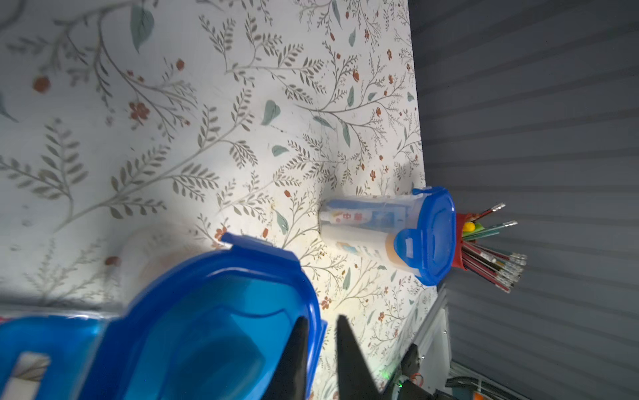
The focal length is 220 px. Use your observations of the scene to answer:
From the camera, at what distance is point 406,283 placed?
19.23 inches

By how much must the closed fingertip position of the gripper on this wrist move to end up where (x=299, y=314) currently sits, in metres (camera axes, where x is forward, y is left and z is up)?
(0.010, 0.009, 0.000)

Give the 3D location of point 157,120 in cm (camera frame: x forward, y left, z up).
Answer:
(17.9, 12.9, 6.0)

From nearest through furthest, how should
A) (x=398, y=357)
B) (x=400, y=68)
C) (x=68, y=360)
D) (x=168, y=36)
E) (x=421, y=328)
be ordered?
(x=68, y=360)
(x=168, y=36)
(x=400, y=68)
(x=398, y=357)
(x=421, y=328)

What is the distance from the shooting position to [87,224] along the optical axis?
0.154 m

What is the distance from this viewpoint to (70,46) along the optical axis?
146 mm

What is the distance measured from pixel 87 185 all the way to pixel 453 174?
630mm

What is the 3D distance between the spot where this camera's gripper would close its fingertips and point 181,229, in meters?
0.156

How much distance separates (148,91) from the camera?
174mm

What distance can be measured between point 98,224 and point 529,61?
2.102ft

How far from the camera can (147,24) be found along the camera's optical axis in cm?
17.3

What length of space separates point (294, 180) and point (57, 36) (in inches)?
8.04

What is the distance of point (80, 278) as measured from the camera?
0.153m

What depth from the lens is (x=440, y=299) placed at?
25.09 inches

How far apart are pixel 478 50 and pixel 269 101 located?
45.7 cm

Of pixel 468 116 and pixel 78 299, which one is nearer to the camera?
pixel 78 299

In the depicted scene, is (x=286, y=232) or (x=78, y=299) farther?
(x=286, y=232)

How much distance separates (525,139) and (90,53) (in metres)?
0.631

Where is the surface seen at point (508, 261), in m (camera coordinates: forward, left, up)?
(0.352, -0.300, -0.090)

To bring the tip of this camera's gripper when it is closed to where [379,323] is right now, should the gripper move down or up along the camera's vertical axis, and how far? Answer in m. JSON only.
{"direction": "down", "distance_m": 0.165}

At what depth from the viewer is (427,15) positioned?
19.00 inches

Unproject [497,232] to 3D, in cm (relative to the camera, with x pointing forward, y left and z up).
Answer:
(40.9, -32.9, -5.5)

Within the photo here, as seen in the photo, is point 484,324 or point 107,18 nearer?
point 107,18

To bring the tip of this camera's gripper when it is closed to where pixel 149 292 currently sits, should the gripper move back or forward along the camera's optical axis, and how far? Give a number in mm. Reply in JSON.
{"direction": "back", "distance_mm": 21}

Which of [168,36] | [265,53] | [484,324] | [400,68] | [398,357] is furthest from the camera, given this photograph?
[484,324]

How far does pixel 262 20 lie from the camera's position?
0.237 meters

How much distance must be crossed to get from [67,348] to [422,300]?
60.0 cm
